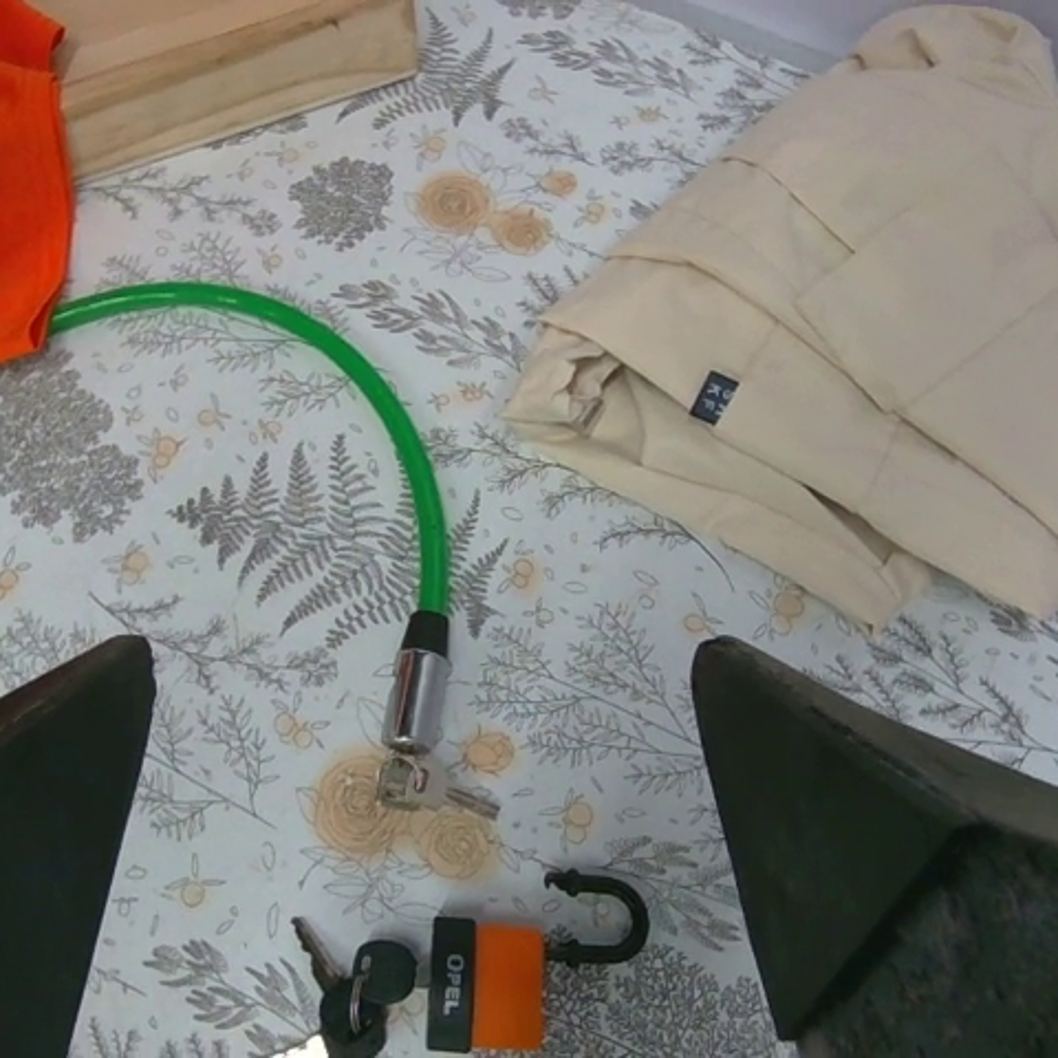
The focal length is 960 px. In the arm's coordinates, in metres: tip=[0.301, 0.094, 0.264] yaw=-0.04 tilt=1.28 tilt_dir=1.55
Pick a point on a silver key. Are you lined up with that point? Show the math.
Silver key: pixel (415, 783)
Spot straight below the gripper: (465, 837)
Error right in the picture ~ -0.020 m
Error up in the picture ~ 0.019 m
Picture right, in the arm's axes = (cos(yaw), sin(yaw)) = (cos(-0.04), sin(-0.04)) = (0.999, -0.040)
Picture up, in the arm's axes = (-sin(yaw), cos(yaw)) = (0.040, 0.999)
Move = error right * picture right + error up * picture up = -0.020 * (0.999, -0.040) + 0.019 * (0.040, 0.999) = (-0.019, 0.020) m
New position = tip + move = (0.301, 0.094) + (-0.019, 0.020) = (0.282, 0.114) m
Length of the move = sqrt((-0.019)**2 + 0.020**2) = 0.028 m
Lined up (within 0.02 m)? 0.028 >= 0.02, so no
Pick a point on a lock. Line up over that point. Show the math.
Lock: pixel (492, 957)
Spot straight below the gripper: (465, 837)
Error right in the picture ~ 0.010 m
Error up in the picture ~ -0.046 m
Picture right, in the arm's axes = (cos(yaw), sin(yaw)) = (cos(-0.04), sin(-0.04)) = (0.999, -0.040)
Picture up, in the arm's axes = (-sin(yaw), cos(yaw)) = (0.040, 0.999)
Move = error right * picture right + error up * picture up = 0.010 * (0.999, -0.040) + (-0.046) * (0.040, 0.999) = (0.008, -0.046) m
New position = tip + move = (0.301, 0.094) + (0.008, -0.046) = (0.309, 0.048) m
Length of the move = sqrt(0.008**2 + (-0.046)**2) = 0.047 m
Lined up to begin with (within 0.02 m)? 0.047 >= 0.02, so no
